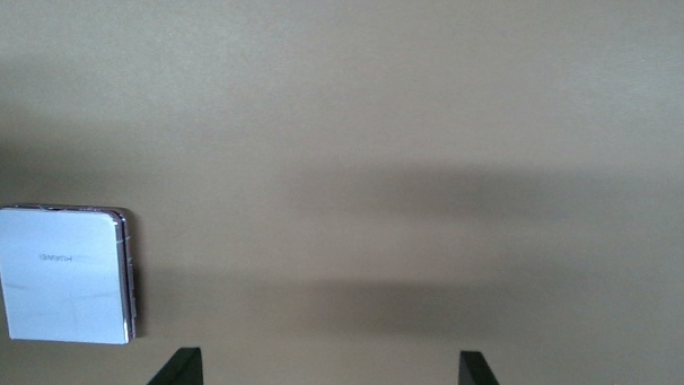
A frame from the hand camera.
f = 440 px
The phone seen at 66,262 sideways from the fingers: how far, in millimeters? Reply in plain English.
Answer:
Seen from the wrist camera, the phone seen at 66,262 is offset from the fingertips by 166 mm to the left.
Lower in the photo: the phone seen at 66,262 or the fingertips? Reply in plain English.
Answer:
The fingertips are lower in the photo.
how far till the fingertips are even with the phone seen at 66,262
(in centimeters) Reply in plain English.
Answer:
Along where the gripper points, the separation between its tips and the phone seen at 66,262 is 9.8 cm.
